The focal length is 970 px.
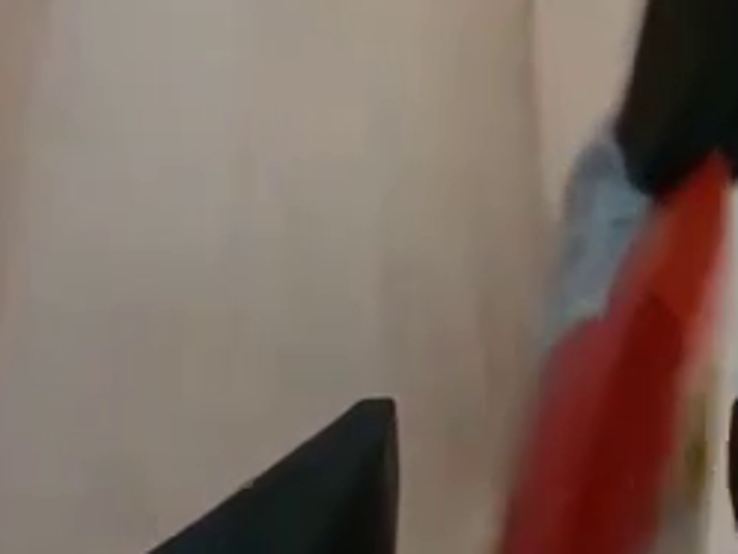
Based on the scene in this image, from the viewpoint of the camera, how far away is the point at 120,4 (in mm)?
237

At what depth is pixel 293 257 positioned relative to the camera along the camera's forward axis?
0.23 meters

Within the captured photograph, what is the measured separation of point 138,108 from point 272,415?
7.7cm

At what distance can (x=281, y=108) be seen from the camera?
240 mm

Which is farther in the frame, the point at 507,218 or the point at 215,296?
the point at 507,218

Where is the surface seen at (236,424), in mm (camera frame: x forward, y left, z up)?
(209, 27, -31)

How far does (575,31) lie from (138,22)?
0.12m

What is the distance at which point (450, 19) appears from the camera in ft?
0.88

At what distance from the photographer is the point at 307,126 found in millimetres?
241

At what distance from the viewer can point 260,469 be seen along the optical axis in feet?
0.68

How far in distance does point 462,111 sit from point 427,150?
0.057 ft

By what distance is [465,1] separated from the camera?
10.70 inches

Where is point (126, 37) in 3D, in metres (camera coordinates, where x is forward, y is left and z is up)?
(0.235, 0.056, 0.056)

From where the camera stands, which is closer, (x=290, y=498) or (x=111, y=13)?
(x=290, y=498)

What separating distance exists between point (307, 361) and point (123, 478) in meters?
0.04

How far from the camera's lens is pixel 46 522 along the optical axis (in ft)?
0.63

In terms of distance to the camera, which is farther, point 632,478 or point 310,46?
point 310,46

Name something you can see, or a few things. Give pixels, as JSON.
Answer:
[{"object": "bag", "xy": [599, 504]}]
